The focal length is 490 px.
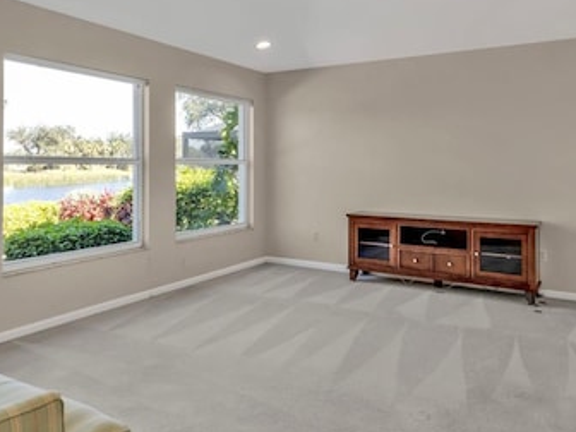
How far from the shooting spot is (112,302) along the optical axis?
4.34m

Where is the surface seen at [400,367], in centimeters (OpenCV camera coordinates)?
(69, 92, 310)

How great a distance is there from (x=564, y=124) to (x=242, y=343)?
3518mm

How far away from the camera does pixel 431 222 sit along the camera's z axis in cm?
482

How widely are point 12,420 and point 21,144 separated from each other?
298 centimetres

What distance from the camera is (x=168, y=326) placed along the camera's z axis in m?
3.86

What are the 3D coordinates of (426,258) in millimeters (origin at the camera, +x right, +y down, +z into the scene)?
(1376, 402, 4901)

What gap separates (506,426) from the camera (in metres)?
2.42

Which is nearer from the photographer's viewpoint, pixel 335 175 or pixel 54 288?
pixel 54 288

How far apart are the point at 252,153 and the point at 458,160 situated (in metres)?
2.43

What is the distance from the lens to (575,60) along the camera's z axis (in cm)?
436

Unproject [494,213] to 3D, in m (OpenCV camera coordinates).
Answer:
(2.08, -0.04, 4.90)

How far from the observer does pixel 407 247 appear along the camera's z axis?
5.00 metres

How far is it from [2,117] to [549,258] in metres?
4.78

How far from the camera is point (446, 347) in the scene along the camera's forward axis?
342 centimetres

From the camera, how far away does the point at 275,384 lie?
2.88m

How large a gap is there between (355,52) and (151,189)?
253 cm

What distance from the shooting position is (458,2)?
362cm

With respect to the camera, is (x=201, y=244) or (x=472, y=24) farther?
(x=201, y=244)

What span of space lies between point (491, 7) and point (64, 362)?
3.97 metres

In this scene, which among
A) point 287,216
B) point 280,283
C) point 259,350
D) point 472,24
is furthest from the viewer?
point 287,216

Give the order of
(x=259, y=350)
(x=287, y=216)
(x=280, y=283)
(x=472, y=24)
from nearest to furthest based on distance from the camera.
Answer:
1. (x=259, y=350)
2. (x=472, y=24)
3. (x=280, y=283)
4. (x=287, y=216)

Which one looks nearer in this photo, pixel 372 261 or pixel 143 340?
pixel 143 340
